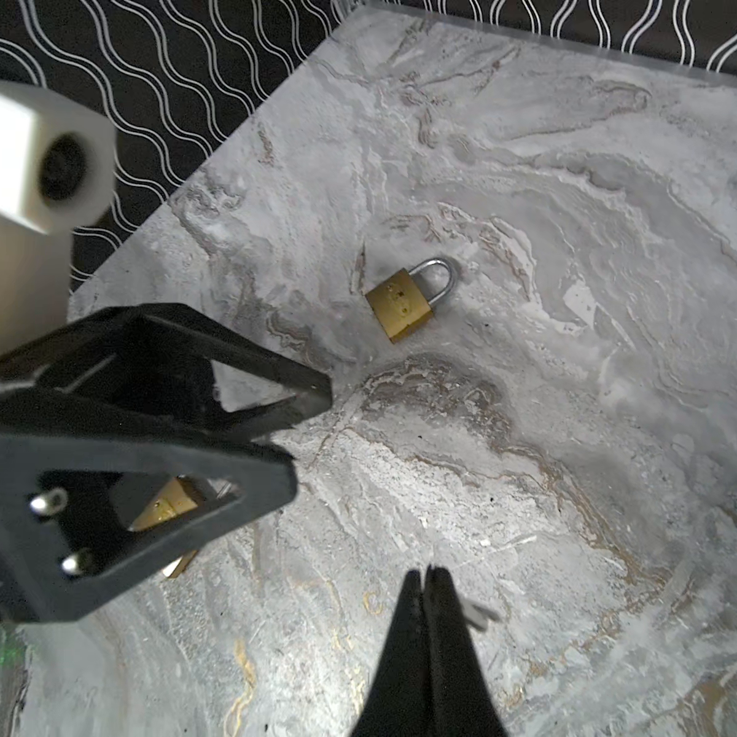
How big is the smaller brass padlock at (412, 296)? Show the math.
True size ~ 7.3 cm
Edge pixels: (378, 320), (454, 267)
Apparent size = sqrt((454 - 378)**2 + (320 - 267)**2) = 93 px
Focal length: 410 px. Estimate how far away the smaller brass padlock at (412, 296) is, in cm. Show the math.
Depth = focal length * true size / apparent size = 410 * 7.3 / 93 = 32.2 cm
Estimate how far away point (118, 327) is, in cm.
15.6
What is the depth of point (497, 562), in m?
0.246
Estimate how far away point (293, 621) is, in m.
0.264
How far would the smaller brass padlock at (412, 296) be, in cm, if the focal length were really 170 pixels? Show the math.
Depth = focal length * true size / apparent size = 170 * 7.3 / 93 = 13.3 cm
